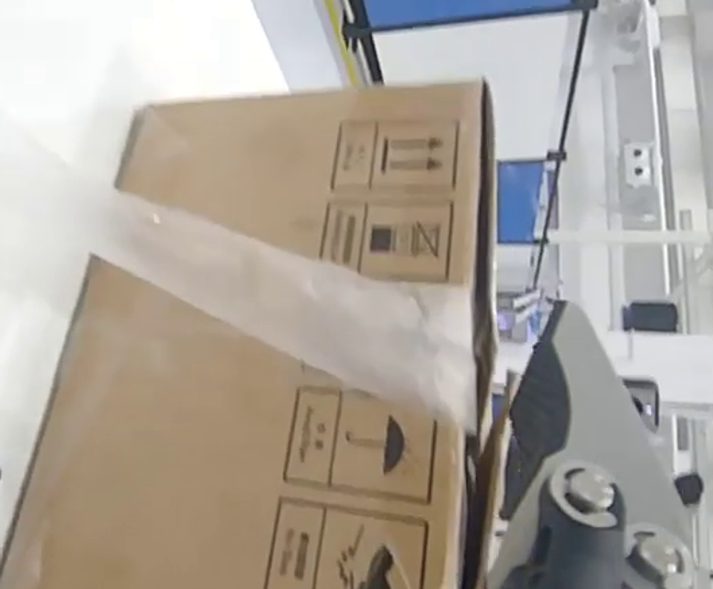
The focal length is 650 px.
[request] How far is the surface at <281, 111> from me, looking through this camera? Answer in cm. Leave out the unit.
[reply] 28.7
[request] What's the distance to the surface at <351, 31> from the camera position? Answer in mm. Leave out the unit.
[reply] 3204
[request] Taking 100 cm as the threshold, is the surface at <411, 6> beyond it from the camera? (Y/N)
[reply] Y
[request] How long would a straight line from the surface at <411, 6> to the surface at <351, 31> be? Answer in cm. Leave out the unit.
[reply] 31.2
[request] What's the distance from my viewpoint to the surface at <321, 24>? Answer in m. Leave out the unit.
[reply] 2.842
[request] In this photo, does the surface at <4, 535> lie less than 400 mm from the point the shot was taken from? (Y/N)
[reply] Y
